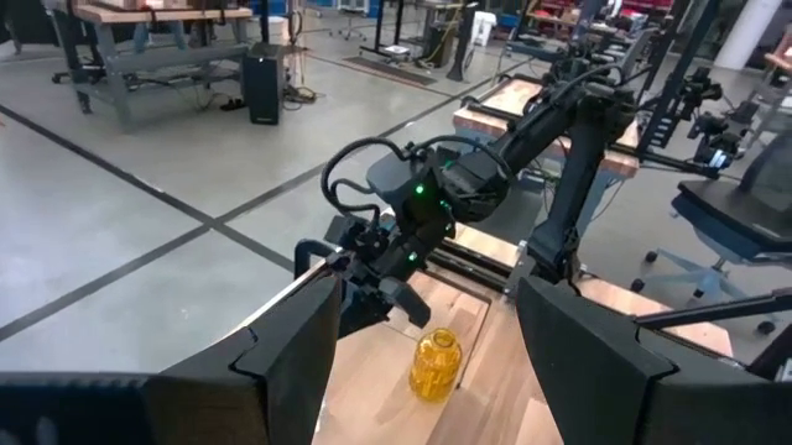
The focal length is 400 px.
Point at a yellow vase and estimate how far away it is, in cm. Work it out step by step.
Position in the image: (438, 351)
Opposite edges: (427, 399), (445, 328)
Span in the image = √((445 − 427)² + (399 − 328)²) = 73 px
True span ≈ 10.0 cm
Distance = focal length × true span ÷ span in the image = 400 × 10.0 ÷ 73 = 54.8 cm
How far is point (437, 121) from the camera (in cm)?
433.4
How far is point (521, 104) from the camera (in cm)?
206.7
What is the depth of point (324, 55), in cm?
585.9
